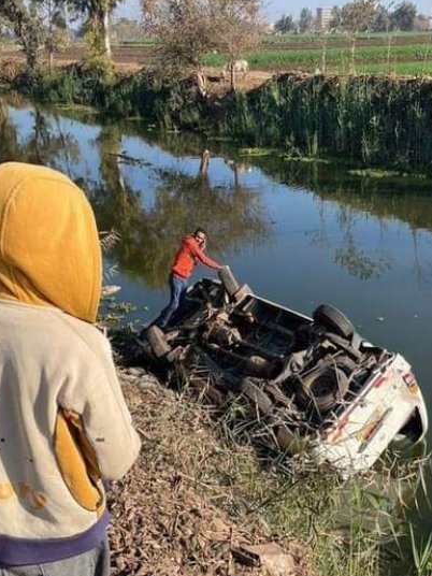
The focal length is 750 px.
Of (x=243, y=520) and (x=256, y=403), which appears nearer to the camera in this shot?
(x=243, y=520)

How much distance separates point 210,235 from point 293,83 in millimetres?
10769

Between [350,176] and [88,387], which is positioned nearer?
[88,387]

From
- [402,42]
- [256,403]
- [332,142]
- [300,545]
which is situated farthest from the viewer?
[402,42]

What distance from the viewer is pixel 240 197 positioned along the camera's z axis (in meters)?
18.7

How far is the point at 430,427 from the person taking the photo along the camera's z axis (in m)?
7.02

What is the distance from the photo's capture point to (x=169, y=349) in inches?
304

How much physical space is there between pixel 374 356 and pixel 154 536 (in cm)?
359

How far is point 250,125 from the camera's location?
25.8 metres

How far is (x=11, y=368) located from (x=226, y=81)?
2946 centimetres

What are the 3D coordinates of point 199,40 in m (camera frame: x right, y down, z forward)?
(-0.59, -9.29, 29.72)

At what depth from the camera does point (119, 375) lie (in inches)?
272

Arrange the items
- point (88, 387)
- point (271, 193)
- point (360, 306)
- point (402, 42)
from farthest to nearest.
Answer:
point (402, 42), point (271, 193), point (360, 306), point (88, 387)

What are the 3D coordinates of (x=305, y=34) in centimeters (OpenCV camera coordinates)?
(912, -2522, 7829)

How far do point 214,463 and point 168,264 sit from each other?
8.23 m

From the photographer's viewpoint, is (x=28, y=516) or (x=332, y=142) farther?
(x=332, y=142)

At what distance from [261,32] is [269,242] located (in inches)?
718

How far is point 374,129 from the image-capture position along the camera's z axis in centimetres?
2101

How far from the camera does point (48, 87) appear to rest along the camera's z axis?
4367cm

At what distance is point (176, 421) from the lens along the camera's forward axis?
579cm

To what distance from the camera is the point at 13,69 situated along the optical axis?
51126mm

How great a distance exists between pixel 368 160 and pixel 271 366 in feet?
49.6

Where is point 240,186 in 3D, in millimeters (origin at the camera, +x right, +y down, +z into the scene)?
(646, -2608, 19936)
